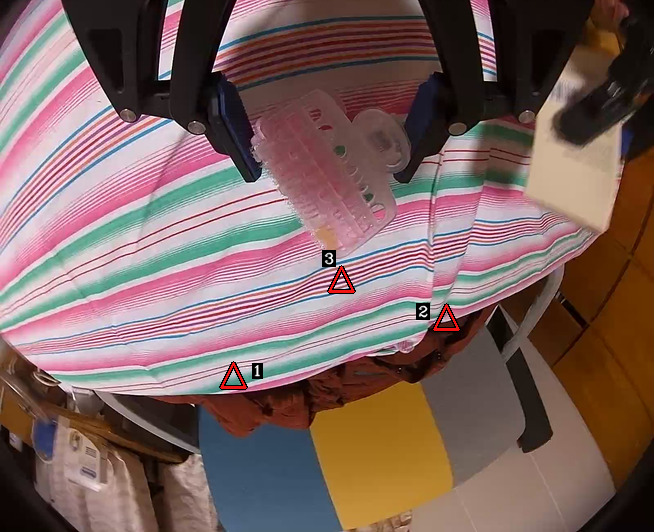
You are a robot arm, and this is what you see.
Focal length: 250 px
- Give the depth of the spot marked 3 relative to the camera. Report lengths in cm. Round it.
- Around 22 centimetres.
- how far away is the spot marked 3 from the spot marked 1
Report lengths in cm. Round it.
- Around 18 centimetres.
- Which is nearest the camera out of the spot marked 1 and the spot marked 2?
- The spot marked 1.
